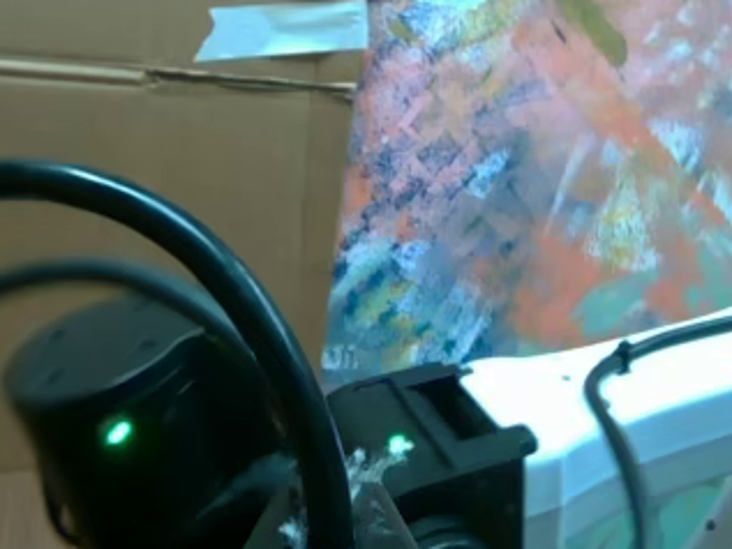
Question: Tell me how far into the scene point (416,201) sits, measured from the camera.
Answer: 0.874 meters

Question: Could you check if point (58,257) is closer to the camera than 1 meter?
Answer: yes

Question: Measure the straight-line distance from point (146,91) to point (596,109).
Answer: 0.533 meters

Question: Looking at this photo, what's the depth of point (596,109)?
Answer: 0.916 meters

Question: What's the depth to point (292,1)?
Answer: 0.738 meters

